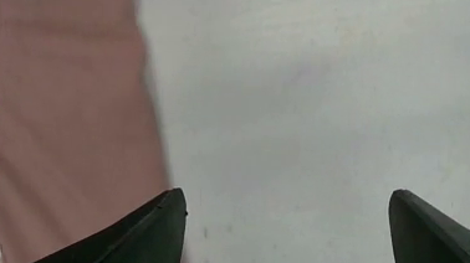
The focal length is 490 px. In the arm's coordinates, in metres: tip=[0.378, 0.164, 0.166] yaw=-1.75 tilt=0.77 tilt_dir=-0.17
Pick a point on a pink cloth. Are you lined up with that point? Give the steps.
Pink cloth: pixel (14, 55)
Going straight down, the gripper lands at: (290, 144)
Gap right in the picture ≈ -0.160 m
Gap up in the picture ≈ 0.054 m
Picture right, in the arm's axes = (cos(yaw), sin(yaw)) = (cos(-1.75), sin(-1.75)) = (-0.178, -0.984)
Picture up, in the arm's axes = (-sin(yaw), cos(yaw)) = (0.984, -0.178)
Move = gap right × picture right + gap up × picture up = -0.160 × (-0.178, -0.984) + 0.054 × (0.984, -0.178) = (0.082, 0.148) m
Goal = tip + move = (0.378, 0.164) + (0.082, 0.148) = (0.460, 0.312) m
Distance to move = √(0.082² + 0.148²) = 0.169 m
Lined up (within 0.02 m)? 0.169 ≥ 0.02, so no
